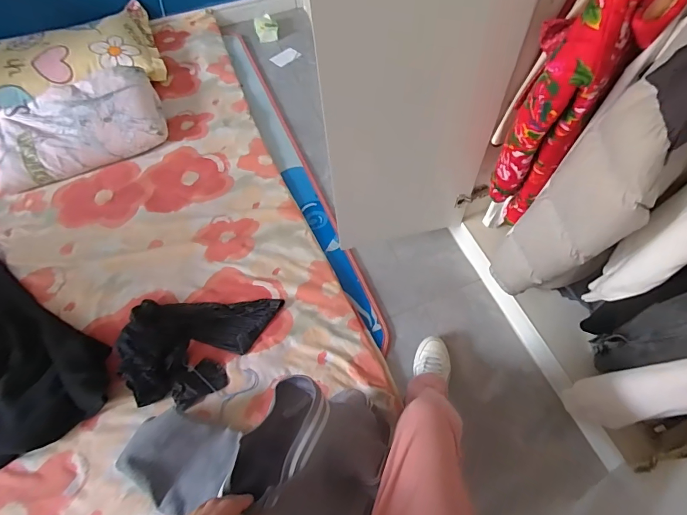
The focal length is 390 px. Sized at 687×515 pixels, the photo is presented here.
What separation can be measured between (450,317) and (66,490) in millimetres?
1116

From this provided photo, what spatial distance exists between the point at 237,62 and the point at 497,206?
1.482m

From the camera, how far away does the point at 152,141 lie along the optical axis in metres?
1.608

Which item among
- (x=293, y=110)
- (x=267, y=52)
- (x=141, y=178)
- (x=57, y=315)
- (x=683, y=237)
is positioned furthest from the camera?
(x=267, y=52)

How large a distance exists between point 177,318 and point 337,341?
18.59 inches

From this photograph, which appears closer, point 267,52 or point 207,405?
point 207,405

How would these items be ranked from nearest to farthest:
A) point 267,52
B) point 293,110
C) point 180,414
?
point 180,414
point 293,110
point 267,52

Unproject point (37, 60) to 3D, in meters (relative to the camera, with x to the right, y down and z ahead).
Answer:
(-1.262, -0.819, 1.710)

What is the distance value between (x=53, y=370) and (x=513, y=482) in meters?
1.270

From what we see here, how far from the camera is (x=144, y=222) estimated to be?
4.691ft

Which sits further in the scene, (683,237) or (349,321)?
(349,321)

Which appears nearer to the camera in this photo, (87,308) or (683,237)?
(683,237)

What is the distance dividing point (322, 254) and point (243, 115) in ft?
2.517

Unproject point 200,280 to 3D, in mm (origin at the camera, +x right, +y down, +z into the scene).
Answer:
(-458, 73, 1302)

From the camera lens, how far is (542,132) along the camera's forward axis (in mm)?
735

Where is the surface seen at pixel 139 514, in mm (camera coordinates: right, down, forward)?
(-492, 624, 984)

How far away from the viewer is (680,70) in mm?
543

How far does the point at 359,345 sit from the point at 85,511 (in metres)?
0.782

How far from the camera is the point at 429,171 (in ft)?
3.456

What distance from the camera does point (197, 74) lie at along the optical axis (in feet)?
6.072

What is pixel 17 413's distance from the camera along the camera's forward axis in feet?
3.467

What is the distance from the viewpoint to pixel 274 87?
1826mm

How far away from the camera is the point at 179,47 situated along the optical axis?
1.948m
